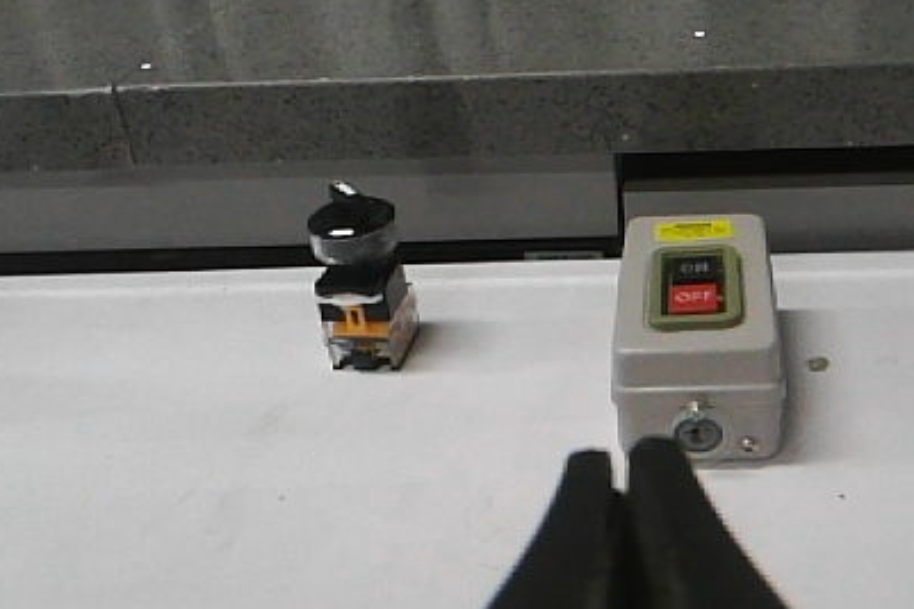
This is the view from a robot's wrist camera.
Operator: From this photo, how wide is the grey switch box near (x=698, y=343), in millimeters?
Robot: ~56 millimeters.
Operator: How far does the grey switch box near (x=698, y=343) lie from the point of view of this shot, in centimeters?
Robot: ~37.7 centimeters.
